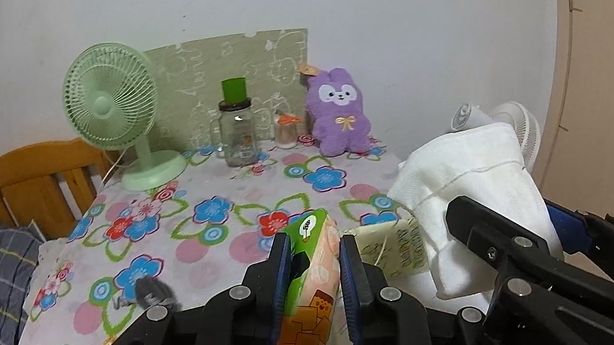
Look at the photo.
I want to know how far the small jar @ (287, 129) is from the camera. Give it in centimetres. ~63.2 cm.
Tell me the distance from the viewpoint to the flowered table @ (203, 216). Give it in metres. ~0.436 m.
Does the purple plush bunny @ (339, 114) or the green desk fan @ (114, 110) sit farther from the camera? The purple plush bunny.
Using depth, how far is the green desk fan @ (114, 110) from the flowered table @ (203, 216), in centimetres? ~25.6 cm.
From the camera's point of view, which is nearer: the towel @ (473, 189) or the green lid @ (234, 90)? The towel.
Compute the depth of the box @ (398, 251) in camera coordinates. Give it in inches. ~10.5 in.
